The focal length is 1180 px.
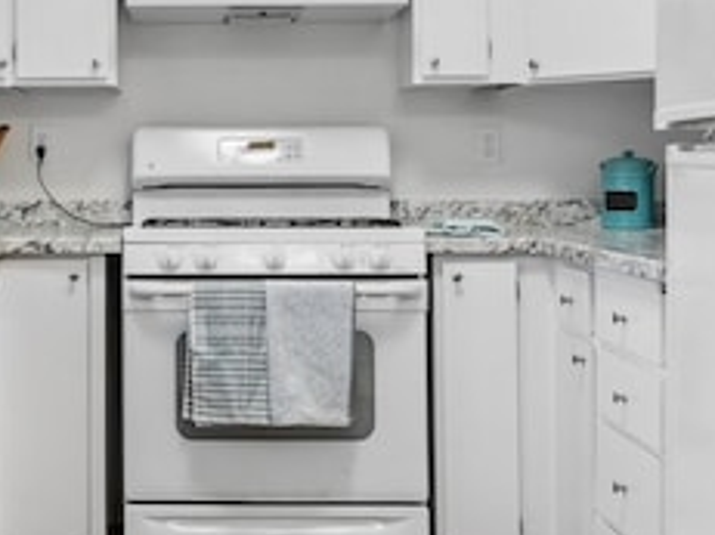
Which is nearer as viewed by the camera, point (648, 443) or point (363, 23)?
point (648, 443)

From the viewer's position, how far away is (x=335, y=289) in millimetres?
2968

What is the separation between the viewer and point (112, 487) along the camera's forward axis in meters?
3.53

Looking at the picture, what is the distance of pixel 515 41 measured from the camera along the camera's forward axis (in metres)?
3.40

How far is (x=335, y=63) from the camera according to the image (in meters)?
3.65

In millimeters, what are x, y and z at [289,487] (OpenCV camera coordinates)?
(-180, 556, 3039)

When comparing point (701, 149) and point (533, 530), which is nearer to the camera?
point (701, 149)

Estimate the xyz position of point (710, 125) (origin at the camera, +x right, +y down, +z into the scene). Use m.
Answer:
(0.48, -0.20, 1.73)

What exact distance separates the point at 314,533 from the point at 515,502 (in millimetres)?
547

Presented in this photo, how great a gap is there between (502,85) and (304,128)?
0.58 meters

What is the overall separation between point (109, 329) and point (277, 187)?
646mm

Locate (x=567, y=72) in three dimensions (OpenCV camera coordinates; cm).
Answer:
(56, -53, 333)

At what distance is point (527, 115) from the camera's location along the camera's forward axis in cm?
374

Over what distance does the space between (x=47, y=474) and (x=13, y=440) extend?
13cm

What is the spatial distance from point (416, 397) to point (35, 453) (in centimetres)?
100

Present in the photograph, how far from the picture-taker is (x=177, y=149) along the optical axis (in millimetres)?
3423

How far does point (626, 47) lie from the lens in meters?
3.22

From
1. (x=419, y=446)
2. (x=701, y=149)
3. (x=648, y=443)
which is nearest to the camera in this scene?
(x=701, y=149)

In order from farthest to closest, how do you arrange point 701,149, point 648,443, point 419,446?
point 419,446 > point 648,443 > point 701,149

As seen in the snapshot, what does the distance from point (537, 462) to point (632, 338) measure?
652mm

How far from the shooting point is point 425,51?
3377 mm

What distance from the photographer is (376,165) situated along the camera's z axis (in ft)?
11.5

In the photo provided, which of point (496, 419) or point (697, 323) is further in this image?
point (496, 419)
